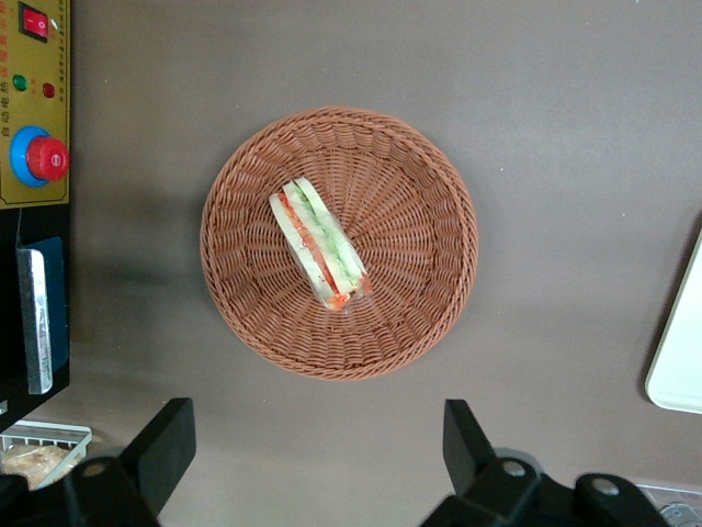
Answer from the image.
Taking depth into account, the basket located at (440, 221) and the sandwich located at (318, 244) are 14.6cm apart.
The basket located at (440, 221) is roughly 29.2cm across.
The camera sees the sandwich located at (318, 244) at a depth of 40.6cm.
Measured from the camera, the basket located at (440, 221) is 46.9cm away.
